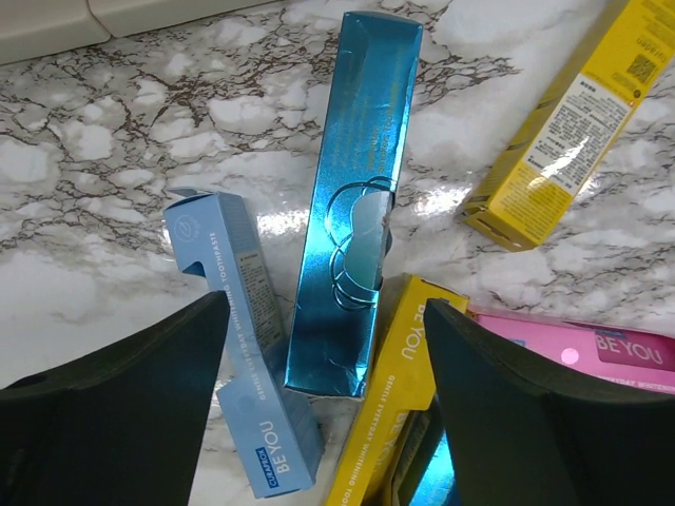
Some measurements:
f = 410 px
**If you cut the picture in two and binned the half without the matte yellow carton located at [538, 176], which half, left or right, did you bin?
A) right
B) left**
B

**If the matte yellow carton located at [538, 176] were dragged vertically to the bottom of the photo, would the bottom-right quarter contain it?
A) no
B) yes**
B

